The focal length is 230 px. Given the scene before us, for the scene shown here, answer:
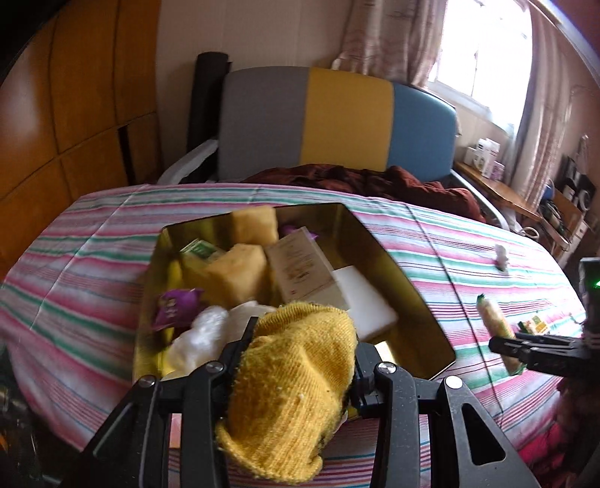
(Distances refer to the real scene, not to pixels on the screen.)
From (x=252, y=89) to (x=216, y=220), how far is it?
835mm

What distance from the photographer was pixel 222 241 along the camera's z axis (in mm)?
322

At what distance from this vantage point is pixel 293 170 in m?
0.709

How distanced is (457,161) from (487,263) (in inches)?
44.76

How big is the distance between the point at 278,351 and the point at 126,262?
0.345 metres

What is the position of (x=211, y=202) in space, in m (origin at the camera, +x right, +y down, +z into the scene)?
(-0.176, -0.122, 0.431)

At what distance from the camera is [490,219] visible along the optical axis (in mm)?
668

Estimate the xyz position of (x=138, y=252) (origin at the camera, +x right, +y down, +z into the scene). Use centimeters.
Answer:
(-26.1, -1.6, 31.1)

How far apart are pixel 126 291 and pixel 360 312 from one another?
30.4 cm

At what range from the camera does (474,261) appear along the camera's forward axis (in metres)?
0.370

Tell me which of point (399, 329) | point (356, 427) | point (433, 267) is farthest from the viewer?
point (433, 267)

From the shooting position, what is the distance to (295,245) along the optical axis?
0.821 ft

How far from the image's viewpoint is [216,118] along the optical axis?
895 mm

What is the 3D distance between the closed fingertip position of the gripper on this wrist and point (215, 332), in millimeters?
97

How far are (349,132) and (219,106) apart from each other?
0.614m

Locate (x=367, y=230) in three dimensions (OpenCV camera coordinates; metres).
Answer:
(0.092, -0.043, 0.296)

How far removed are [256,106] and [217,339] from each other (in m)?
0.968

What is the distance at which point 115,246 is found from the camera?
316mm

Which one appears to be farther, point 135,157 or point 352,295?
point 135,157

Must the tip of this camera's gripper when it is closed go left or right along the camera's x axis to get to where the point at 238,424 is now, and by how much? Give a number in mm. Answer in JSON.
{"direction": "left", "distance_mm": 18}

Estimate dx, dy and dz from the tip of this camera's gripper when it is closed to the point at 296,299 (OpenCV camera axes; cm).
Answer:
(-0.2, -0.2, 7.4)

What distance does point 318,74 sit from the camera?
737 mm

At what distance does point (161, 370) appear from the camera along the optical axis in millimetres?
184

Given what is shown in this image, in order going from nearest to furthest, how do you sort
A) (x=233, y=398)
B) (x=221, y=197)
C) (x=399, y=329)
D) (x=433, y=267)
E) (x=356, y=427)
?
(x=233, y=398), (x=356, y=427), (x=399, y=329), (x=433, y=267), (x=221, y=197)

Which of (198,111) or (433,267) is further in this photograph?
(198,111)

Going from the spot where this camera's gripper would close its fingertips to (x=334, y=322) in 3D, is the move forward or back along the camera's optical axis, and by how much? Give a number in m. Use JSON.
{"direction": "back", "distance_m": 0.047}

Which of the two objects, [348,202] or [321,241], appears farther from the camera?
[348,202]
